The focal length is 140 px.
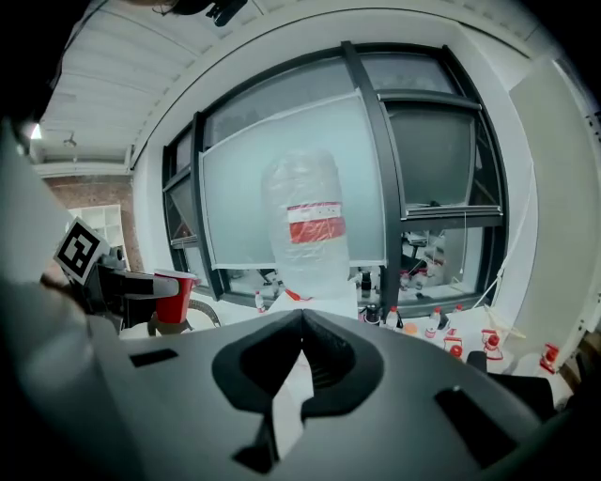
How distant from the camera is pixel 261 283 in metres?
1.437

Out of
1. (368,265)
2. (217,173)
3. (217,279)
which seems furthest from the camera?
(217,279)

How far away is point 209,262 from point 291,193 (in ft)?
4.835

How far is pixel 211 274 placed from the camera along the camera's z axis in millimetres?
1380

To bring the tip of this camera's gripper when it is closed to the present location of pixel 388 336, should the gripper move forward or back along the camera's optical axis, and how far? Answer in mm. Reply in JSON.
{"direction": "back", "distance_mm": 46}

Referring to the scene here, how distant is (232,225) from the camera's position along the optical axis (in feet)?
4.061

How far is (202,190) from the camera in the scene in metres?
1.282

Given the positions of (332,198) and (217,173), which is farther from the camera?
(217,173)

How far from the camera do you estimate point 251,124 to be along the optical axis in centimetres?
101.4

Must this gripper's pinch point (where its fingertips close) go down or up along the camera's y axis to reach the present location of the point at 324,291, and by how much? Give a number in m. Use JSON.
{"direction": "down", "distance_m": 0.102}

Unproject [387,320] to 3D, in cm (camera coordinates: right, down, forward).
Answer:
(49.2, 47.9, 70.0)

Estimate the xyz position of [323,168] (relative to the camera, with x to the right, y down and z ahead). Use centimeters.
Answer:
(5.2, -18.6, 34.8)

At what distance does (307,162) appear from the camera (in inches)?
13.02

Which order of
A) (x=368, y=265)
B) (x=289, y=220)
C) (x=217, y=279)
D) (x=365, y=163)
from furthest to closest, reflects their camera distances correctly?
(x=217, y=279) > (x=368, y=265) > (x=365, y=163) > (x=289, y=220)

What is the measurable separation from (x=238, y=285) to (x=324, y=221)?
5.039 feet

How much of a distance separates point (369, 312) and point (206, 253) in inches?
61.95

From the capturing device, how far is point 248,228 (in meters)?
1.181

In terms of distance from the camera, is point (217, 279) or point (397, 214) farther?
point (217, 279)

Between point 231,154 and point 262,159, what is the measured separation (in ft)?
1.231

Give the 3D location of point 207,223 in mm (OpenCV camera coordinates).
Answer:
(-1027, -176, 1336)

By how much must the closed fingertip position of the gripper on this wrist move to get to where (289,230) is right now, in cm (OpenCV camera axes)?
(-3.1, -7.7, 27.1)

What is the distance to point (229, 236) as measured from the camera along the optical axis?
1272mm

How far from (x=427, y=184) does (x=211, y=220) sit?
6.167 ft

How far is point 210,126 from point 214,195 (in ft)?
2.905

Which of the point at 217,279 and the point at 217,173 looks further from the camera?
the point at 217,279

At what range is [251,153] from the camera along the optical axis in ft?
3.429

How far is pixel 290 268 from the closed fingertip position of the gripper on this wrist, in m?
0.312
